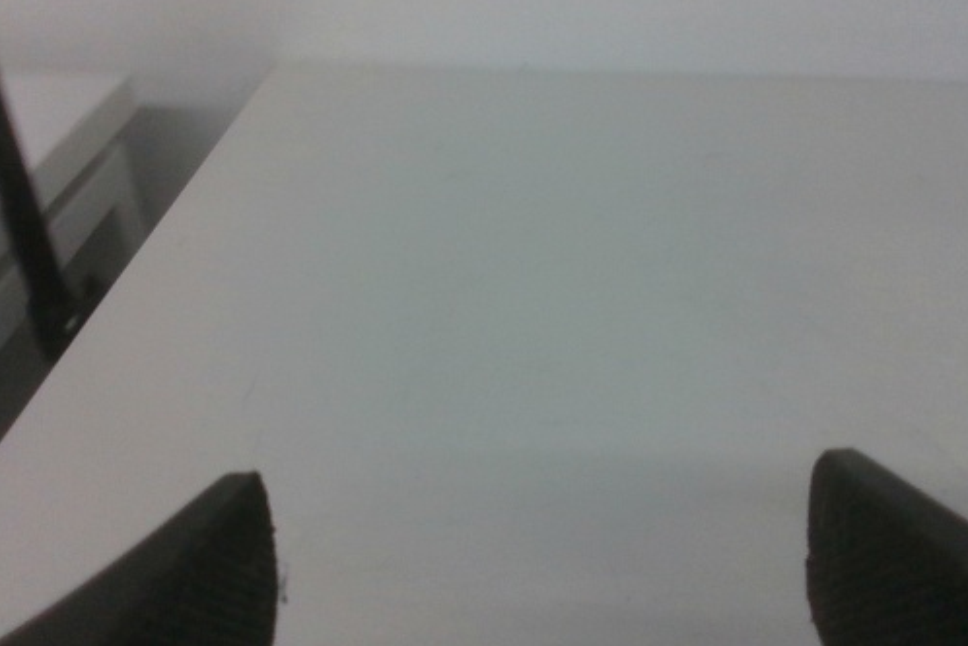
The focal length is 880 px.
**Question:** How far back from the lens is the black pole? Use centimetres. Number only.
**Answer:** 44.4

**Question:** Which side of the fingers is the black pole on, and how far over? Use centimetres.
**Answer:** left: 23.6

